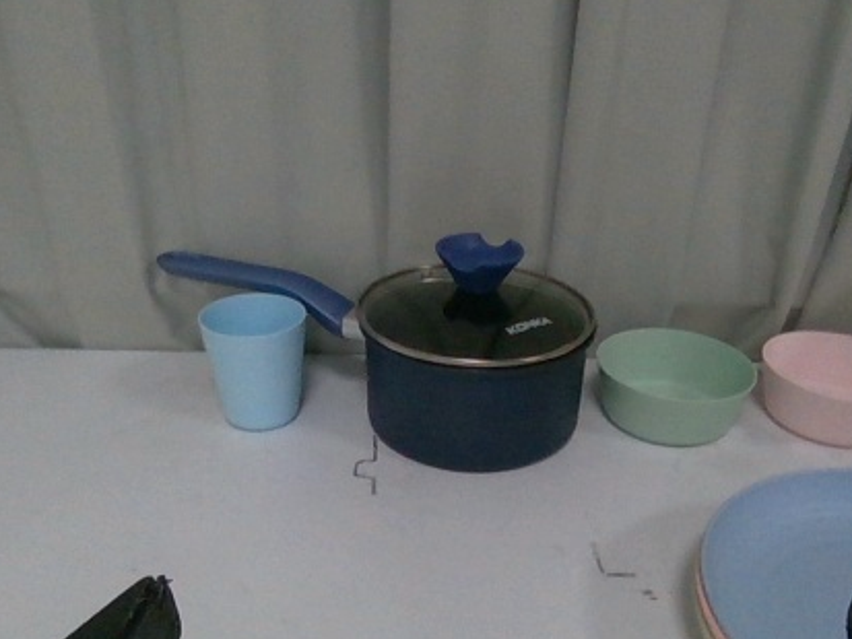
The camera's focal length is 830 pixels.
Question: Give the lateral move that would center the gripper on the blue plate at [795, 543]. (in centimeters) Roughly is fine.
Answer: 22 centimeters to the right

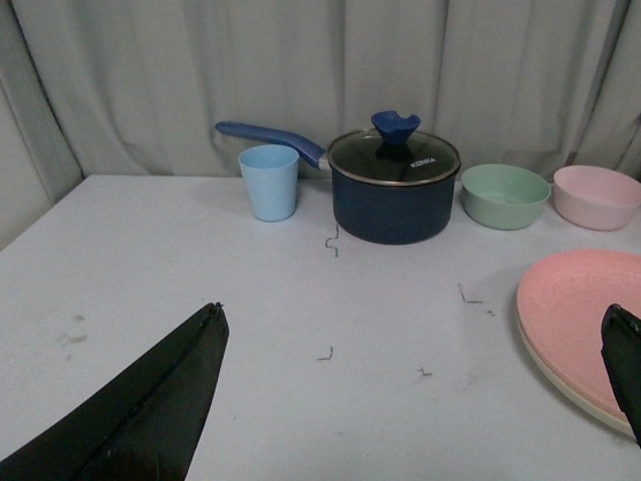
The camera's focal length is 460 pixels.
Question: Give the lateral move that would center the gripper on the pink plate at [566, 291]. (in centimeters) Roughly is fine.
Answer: 21 centimeters to the right

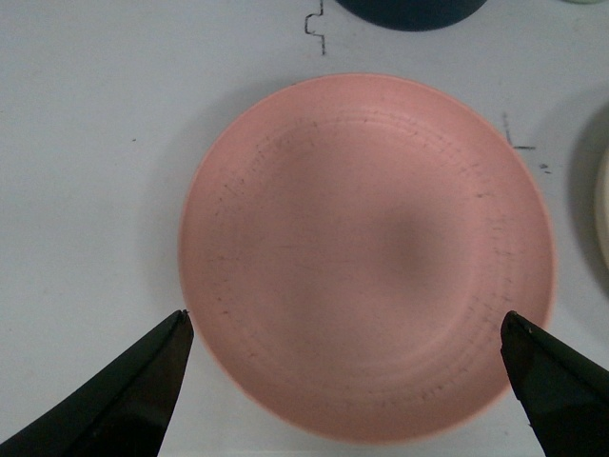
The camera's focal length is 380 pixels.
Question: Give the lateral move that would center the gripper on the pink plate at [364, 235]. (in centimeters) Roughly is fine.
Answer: 3 centimeters to the right

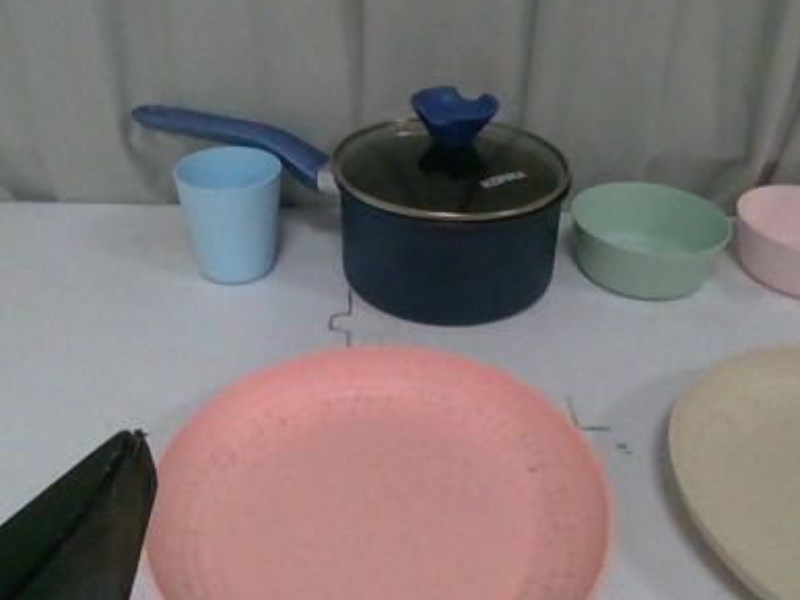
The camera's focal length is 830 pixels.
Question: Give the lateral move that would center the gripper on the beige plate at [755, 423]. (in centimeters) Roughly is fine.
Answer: 20 centimeters to the right

